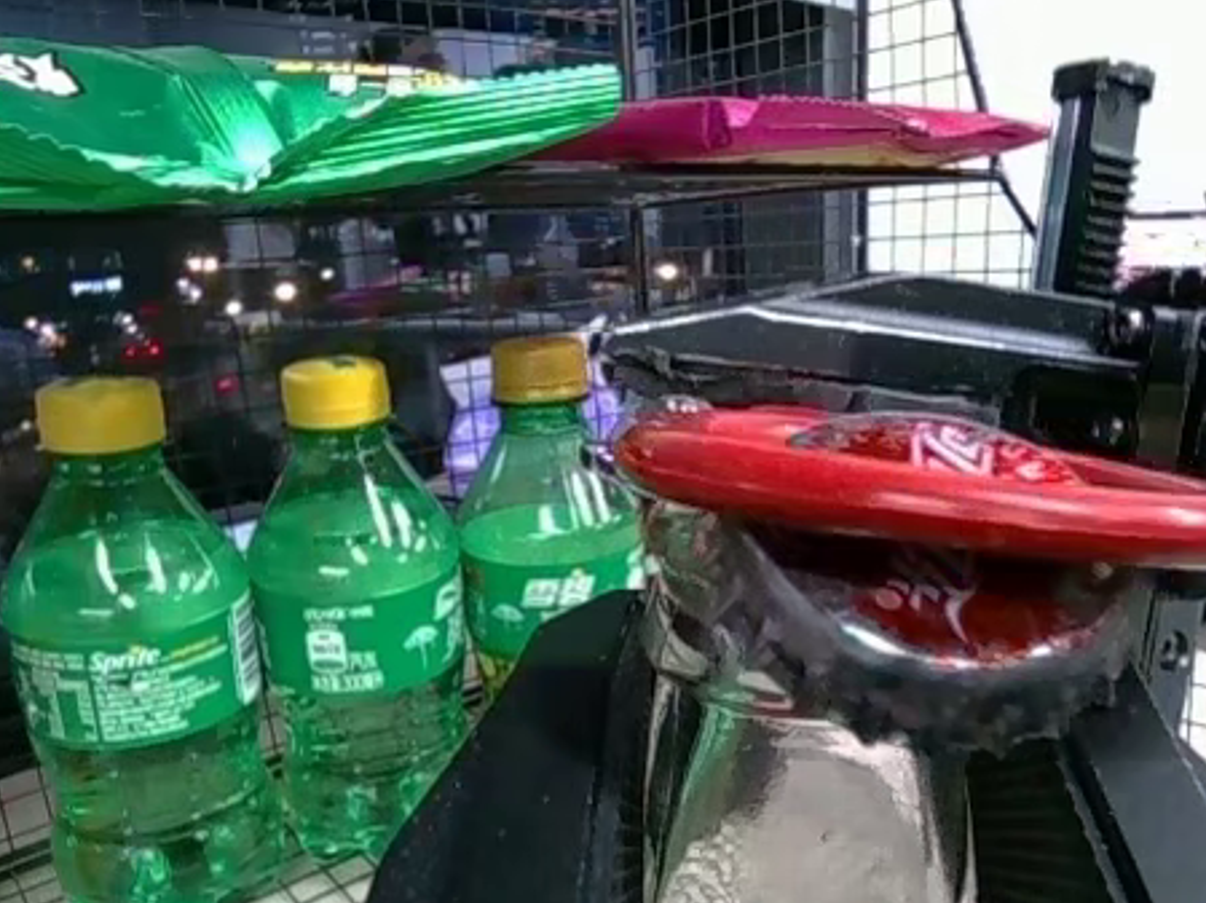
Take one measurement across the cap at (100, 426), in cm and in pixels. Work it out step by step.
Real span ≈ 1.9 cm
Edges: (100, 379), (100, 454)
Span in the image = 454 - 379 = 75 px
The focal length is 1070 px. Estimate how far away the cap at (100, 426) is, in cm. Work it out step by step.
Depth = focal length * real span / span in the image = 1070 * 1.9 / 75 = 27.1 cm
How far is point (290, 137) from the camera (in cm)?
16.4
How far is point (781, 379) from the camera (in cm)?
10.8
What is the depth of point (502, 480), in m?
0.337
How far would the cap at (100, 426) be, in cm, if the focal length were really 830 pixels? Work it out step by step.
Depth = focal length * real span / span in the image = 830 * 1.9 / 75 = 21.0 cm
